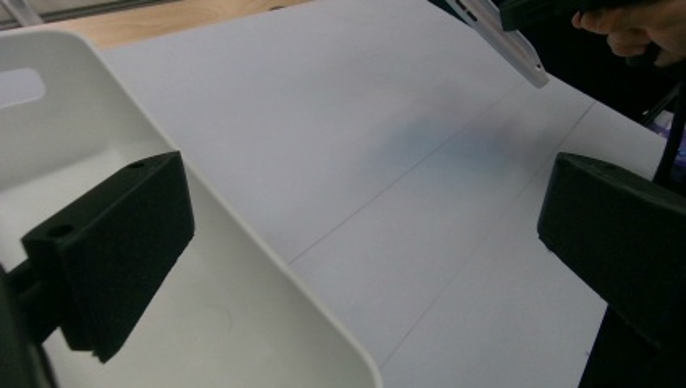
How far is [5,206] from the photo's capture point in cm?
23.0

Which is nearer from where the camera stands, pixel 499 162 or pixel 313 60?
pixel 499 162

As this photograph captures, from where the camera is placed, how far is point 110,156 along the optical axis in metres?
0.266

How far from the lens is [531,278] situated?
11.60 inches

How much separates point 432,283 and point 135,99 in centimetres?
23.3

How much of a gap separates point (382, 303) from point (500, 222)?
151mm

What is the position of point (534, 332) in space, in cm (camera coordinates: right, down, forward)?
(14.5, 10.5, 26.4)

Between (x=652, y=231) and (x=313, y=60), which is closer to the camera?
(x=652, y=231)

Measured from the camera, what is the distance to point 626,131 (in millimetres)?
490

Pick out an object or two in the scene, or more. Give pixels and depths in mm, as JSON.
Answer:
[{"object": "bin", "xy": [243, 243], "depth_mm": 166}]

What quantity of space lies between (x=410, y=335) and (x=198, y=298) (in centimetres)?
14.3

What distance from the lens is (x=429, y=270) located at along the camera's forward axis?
0.277m

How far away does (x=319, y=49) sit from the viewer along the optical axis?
44.2 cm

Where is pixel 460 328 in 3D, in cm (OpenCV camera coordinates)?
(8.5, 9.7, 25.3)

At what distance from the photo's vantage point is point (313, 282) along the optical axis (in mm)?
249

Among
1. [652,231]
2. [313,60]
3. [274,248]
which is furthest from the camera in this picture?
[313,60]

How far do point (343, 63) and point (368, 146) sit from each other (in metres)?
0.143

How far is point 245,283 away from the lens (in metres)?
0.195
